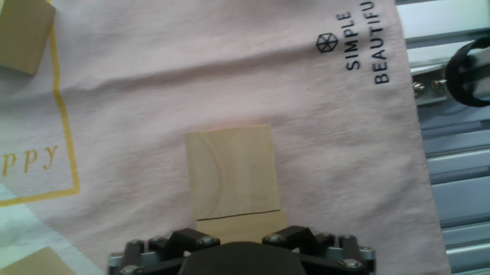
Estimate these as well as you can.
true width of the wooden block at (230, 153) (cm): 5.8
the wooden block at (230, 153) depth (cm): 23.5
